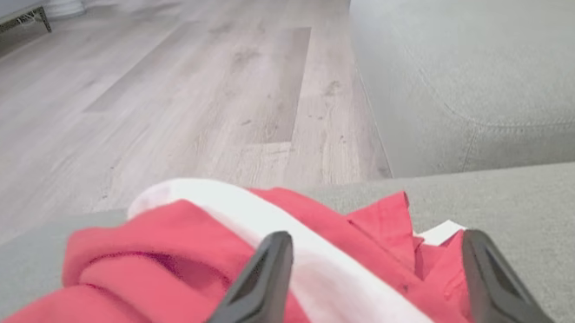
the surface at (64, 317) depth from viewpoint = 5.1 inches
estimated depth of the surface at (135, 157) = 49.0 inches
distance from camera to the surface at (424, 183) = 12.9 inches
